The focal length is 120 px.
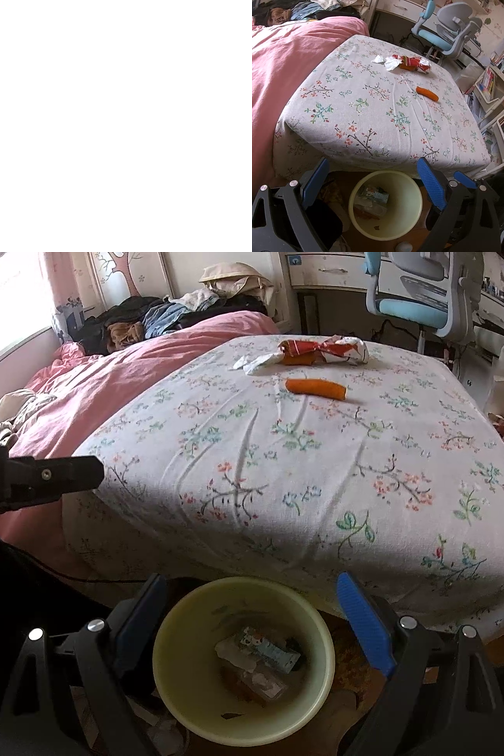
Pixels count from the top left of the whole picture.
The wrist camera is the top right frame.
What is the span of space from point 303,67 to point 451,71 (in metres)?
1.195

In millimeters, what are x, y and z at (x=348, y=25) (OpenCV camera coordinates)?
(-134, -482, 406)

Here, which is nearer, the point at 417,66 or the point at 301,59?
the point at 301,59

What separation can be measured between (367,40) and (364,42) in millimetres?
30

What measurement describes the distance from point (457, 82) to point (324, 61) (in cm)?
104.6

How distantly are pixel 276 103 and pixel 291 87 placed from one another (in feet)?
0.141

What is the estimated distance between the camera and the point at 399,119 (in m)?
0.205

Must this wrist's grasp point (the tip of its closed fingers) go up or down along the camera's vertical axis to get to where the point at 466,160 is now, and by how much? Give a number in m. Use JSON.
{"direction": "down", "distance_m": 0.041}

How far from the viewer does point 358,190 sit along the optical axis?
0.408 metres

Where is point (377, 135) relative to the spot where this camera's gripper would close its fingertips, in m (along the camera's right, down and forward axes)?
(0.005, -0.022, 0.040)

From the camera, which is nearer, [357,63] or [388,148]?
[388,148]

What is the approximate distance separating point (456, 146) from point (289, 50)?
1.405 ft

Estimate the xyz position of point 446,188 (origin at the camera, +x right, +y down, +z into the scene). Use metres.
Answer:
(0.049, 0.043, 0.065)

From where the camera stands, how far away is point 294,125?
0.142 meters

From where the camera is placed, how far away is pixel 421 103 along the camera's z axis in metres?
0.256

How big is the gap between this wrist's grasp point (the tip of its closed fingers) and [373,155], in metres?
0.042

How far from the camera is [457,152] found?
0.204m

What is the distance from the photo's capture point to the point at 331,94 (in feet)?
0.614

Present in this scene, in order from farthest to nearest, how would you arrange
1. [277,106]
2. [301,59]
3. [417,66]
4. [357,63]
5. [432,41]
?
[432,41], [417,66], [357,63], [301,59], [277,106]

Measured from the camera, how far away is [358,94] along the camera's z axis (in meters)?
0.207

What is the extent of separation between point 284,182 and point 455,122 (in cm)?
43.7

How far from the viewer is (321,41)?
0.259m

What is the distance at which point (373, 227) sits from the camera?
312 mm

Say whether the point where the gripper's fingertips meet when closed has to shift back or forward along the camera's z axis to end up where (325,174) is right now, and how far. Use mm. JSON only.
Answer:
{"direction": "back", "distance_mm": 38}

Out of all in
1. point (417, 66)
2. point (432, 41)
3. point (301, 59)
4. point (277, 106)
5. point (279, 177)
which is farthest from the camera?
point (432, 41)

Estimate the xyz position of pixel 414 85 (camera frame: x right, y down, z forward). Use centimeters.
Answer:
(9.5, -10.5, 29.1)

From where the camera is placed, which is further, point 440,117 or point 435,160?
point 440,117
